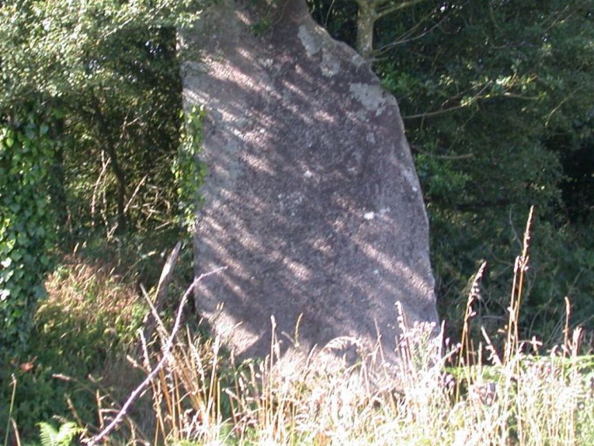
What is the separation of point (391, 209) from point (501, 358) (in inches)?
66.3

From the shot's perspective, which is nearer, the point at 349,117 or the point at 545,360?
the point at 545,360

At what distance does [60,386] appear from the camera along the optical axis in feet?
27.7

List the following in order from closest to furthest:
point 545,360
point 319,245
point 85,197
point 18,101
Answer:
1. point 545,360
2. point 18,101
3. point 319,245
4. point 85,197

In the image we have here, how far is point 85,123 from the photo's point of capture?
11.9 meters

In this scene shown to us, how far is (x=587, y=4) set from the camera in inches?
428

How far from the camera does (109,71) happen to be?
821 cm

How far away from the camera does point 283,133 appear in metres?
9.98

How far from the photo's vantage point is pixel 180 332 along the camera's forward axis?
369 inches

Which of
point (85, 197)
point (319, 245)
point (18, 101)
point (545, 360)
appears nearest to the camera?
point (545, 360)

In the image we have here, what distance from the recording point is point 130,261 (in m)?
10.7

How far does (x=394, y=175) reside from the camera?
976cm

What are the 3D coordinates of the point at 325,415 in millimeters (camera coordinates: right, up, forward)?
(116, -781, 4352)

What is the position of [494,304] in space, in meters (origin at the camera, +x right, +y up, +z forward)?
(2.22, -0.92, 12.03)

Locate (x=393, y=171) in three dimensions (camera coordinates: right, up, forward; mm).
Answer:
(889, 479, 9769)

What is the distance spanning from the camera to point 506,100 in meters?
11.1

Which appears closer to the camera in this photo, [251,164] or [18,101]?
[18,101]

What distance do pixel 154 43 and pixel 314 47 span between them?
172cm

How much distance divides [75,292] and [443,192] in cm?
402

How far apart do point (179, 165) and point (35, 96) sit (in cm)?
222

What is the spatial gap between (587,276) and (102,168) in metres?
6.29

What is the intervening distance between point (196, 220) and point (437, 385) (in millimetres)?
5639
